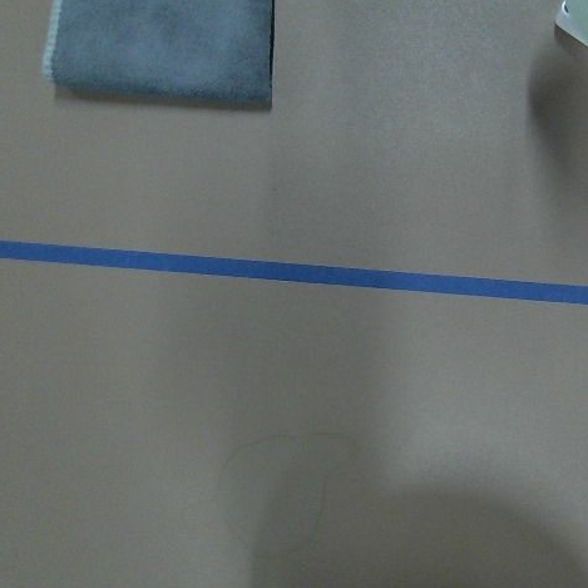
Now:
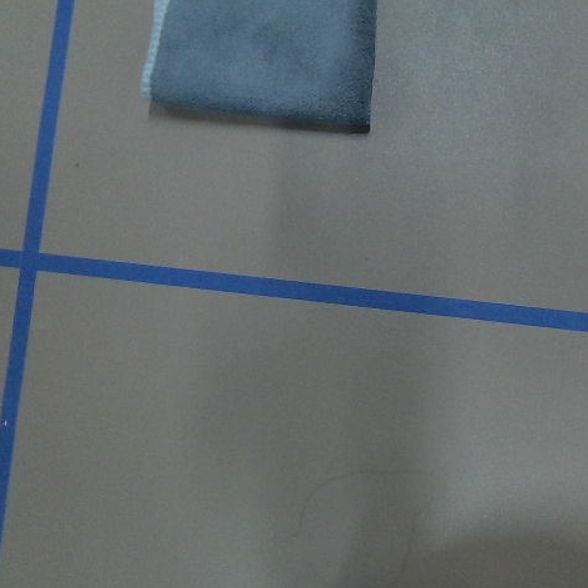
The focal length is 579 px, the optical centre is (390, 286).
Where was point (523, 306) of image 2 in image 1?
[424, 274]
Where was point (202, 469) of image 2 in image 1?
[123, 441]
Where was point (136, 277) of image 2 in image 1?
[49, 258]
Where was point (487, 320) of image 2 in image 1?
[390, 288]
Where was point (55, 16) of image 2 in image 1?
out of view
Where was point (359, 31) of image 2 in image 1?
[255, 10]
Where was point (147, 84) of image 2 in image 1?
[48, 67]
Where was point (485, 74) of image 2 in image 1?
[382, 49]
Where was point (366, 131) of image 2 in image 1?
[268, 108]
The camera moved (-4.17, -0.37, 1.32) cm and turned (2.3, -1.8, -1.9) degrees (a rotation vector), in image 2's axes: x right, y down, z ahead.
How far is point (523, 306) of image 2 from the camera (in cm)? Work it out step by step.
Match in image 1: (424, 274)
Lens distortion: small
With the camera's turn undone = (424, 274) rotated by (-2.3, 1.8, 1.9) degrees = (442, 299)
Shift in x = 442 − 523 = -81 px
Pixels from centre = 442 − 390 = 52 px
Depth = (focal length × move right − pixels from centre × move ahead) / shift = (579 × (-4.17) − 52 × 1.32) / (-81) = (-2414.43 − 68.64) / (-81) = -2483.07 / (-81) = 30.7 cm
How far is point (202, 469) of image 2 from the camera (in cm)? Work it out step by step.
Match in image 1: (123, 441)
Lens distortion: small
With the camera's turn undone = (123, 441) rotated by (-2.3, 1.8, 1.9) degrees = (137, 455)
Shift in x = 137 − 202 = -65 px
Pixels from centre = 137 − 390 = -253 px
Depth = (focal length × move right − pixels from centre × move ahead) / shift = (579 × (-4.17) − (-253) × 1.32) / (-65) = (-2414.43 − (-333.96)) / (-65) = -2080.47 / (-65) = 32.0 cm
